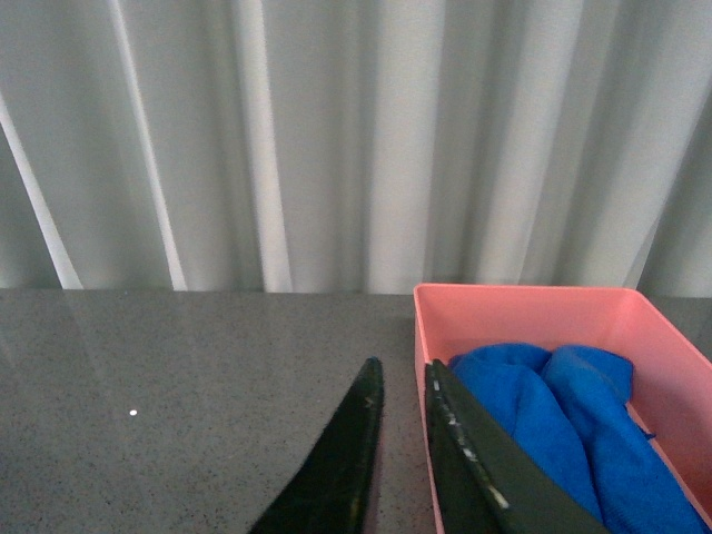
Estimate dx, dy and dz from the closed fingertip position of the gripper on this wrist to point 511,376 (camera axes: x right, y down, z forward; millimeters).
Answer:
(130, 70, 293)

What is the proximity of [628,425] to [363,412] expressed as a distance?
0.37 m

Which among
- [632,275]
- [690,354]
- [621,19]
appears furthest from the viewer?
[632,275]

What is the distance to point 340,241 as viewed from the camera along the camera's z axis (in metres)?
0.68

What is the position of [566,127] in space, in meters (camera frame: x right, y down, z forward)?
(0.268, -0.185, 0.560)

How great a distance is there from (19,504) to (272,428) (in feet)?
0.71

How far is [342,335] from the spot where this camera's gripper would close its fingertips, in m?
0.50

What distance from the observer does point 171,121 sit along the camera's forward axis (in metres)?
0.55

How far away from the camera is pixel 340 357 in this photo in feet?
1.80

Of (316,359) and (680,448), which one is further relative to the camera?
(316,359)

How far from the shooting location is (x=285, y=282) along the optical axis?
0.68 meters

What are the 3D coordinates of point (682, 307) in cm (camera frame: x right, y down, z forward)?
(49.7, 5.4, 66.9)

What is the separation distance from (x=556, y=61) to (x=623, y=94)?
0.12 metres

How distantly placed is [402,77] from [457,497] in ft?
1.74

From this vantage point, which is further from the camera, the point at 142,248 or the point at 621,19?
the point at 142,248

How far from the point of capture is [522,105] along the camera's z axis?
0.54 m

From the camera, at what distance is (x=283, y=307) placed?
2.150 ft

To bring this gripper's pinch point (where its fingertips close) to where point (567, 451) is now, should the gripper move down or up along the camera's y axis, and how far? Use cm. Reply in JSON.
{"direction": "down", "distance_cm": 12.3}

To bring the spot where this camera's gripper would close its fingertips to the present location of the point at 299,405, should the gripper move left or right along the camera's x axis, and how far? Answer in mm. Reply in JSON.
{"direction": "left", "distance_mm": 69}

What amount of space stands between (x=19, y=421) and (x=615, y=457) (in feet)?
1.84

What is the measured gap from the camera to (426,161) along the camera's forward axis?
57.6 centimetres

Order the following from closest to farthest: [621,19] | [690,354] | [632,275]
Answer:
1. [690,354]
2. [621,19]
3. [632,275]

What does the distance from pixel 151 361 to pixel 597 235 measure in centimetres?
62.8

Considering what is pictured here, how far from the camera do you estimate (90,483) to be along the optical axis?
0.39 m

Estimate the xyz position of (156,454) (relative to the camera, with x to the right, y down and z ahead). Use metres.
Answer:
(-0.190, 0.173, 0.417)

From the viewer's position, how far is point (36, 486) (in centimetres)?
38.6

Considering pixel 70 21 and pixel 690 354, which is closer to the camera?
pixel 690 354
